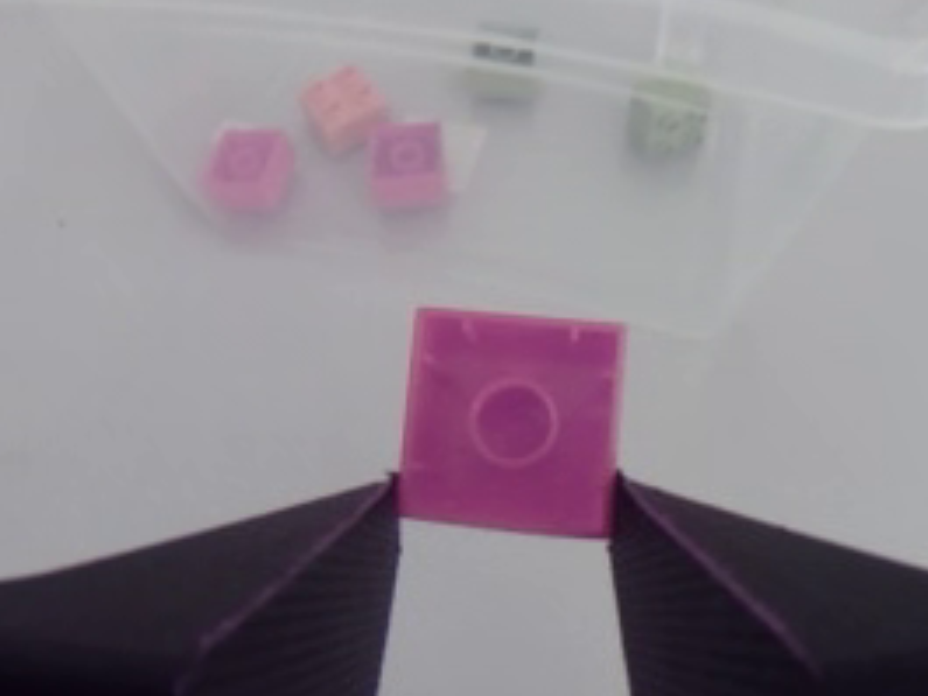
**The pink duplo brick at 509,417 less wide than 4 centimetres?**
yep

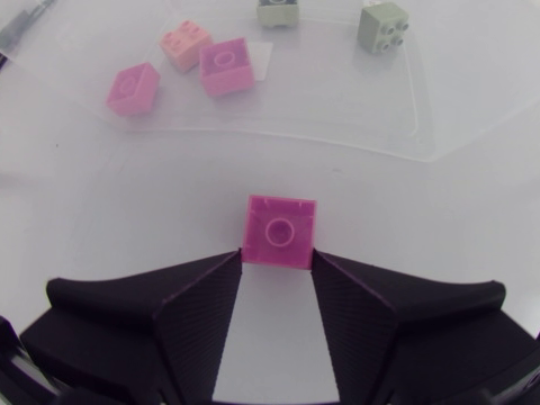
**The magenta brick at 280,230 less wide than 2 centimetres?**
nope

